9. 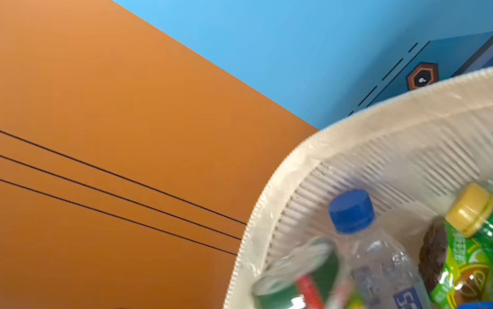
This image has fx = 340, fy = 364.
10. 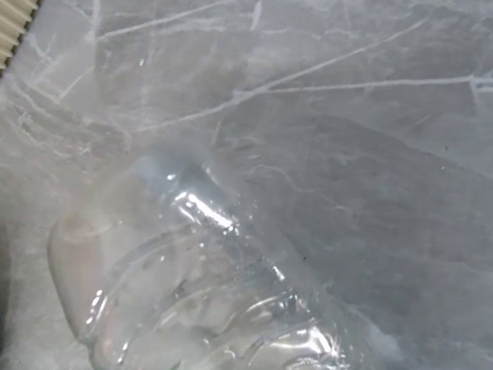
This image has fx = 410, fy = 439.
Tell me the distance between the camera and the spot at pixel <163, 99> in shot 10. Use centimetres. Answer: 17.1 cm.
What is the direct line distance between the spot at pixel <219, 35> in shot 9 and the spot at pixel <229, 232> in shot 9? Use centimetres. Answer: 31.5 cm.
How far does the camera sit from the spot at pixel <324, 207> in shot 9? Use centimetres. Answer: 26.2 cm.
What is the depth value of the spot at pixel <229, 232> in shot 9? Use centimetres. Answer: 57.6 cm.
